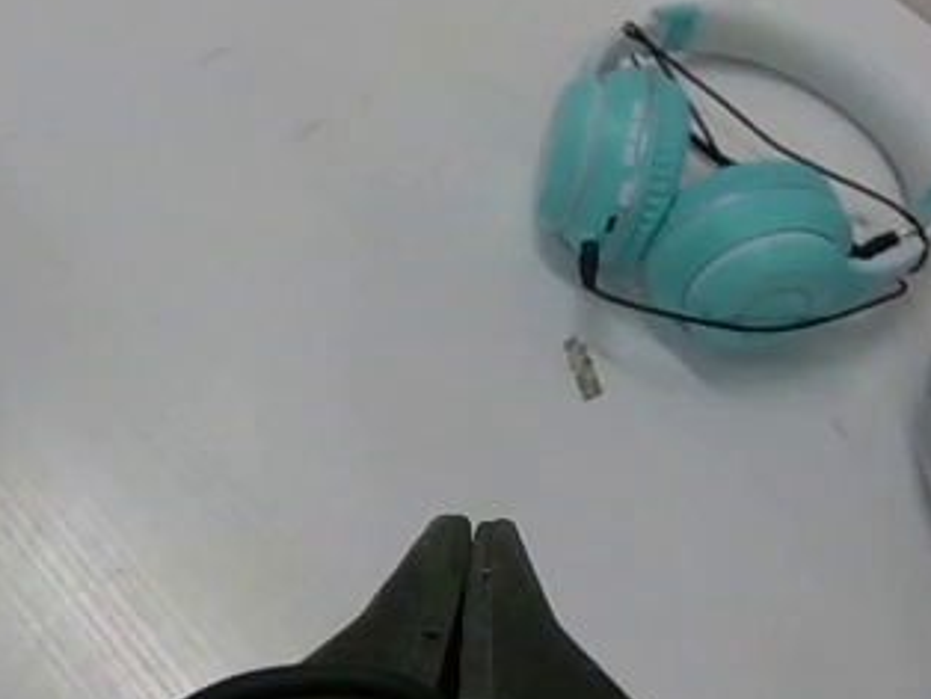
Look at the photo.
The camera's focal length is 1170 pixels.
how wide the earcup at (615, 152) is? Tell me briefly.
For the earcup at (615, 152), the width is 0.058 m.
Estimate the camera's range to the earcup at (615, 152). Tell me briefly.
Seen from the camera, the earcup at (615, 152) lies at a depth of 0.469 m.
